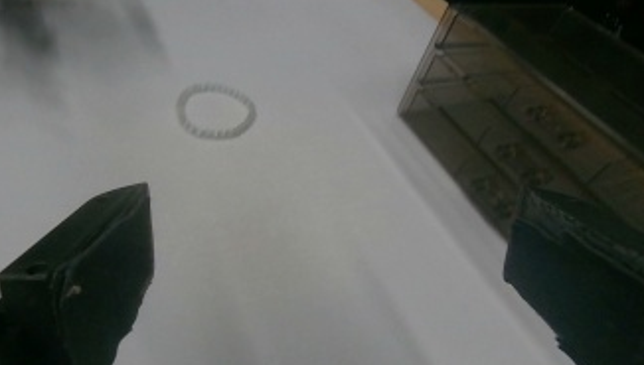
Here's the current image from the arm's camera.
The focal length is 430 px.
The distance from the camera to the drawer box located at (560, 125) is 27 cm.
The distance from the camera to the spot at pixel (62, 304) is 6 cm.
The distance from the camera to the spot at pixel (265, 304) is 24 cm.
The distance from the camera to the spot at pixel (362, 227) is 29 cm.
